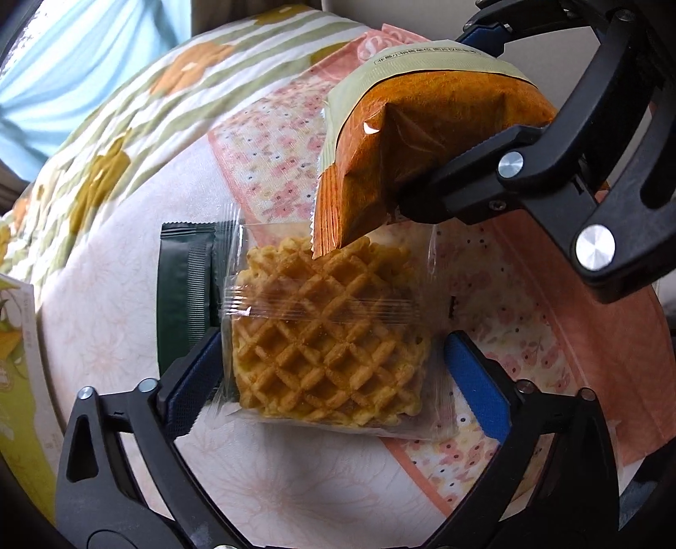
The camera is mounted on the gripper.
what's the real distance the spot at pixel (179, 393) to the spot at pixel (240, 87)
1. 39.8 cm 2. 59.5 cm
2
how far away is the spot at pixel (243, 99) from the spot at pixel (371, 187)
1. 163.9 cm 2. 51.5 cm 3. 91.9 cm
2
How far does the spot at pixel (179, 393) lie from the point of view of this shot?
1. 9.7 cm 2. 6.2 cm 3. 15.4 cm
2
I want to know how far the spot at pixel (371, 187) is from the camera.
1. 6.4 cm 2. 1.3 cm 3. 0.6 cm 4. 2.9 cm
1
